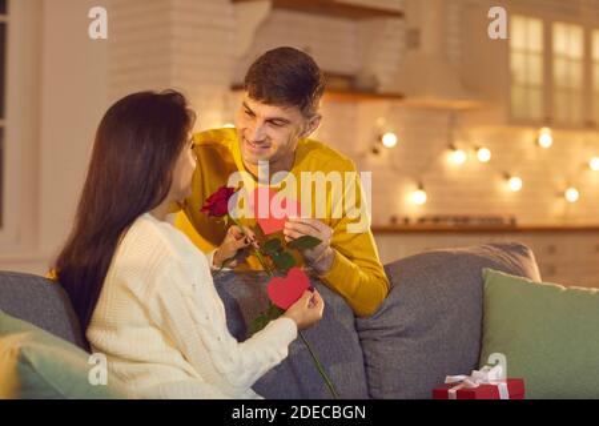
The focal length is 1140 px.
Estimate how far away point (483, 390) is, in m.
2.605
